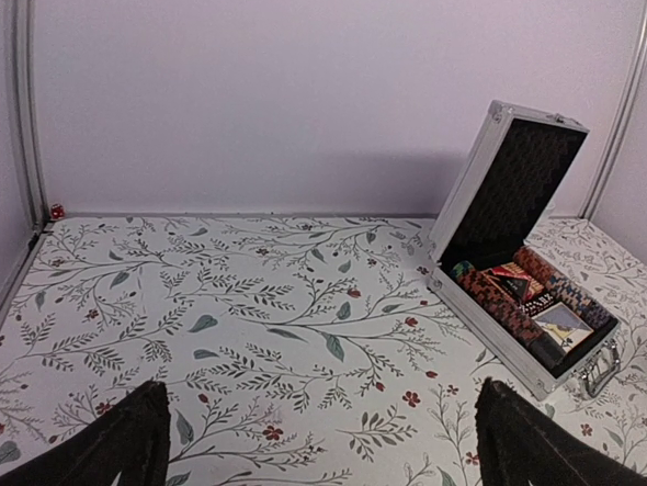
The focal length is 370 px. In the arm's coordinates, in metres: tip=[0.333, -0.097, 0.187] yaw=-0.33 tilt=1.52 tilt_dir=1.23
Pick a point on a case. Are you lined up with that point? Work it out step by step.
Case: at (524, 151)
Spot straight below the gripper: below the image
Gap right in the image ~ 0.226 m
Gap up in the image ~ 0.306 m
Image right, in the arm's axes = (cos(yaw), sin(yaw)) = (cos(-0.33), sin(-0.33)) = (0.946, -0.324)
Image up, in the arm's axes = (-sin(yaw), cos(yaw)) = (0.324, 0.946)
Move = gap right * image right + gap up * image up = 0.226 * (0.946, -0.324) + 0.306 * (0.324, 0.946) = (0.313, 0.216) m
Goal = tip + move = (0.333, -0.097) + (0.313, 0.216) = (0.646, 0.119) m
Length of the move = sqrt(0.313**2 + 0.216**2) = 0.380 m
Lined up (within 0.02 m)? 0.380 >= 0.02, so no
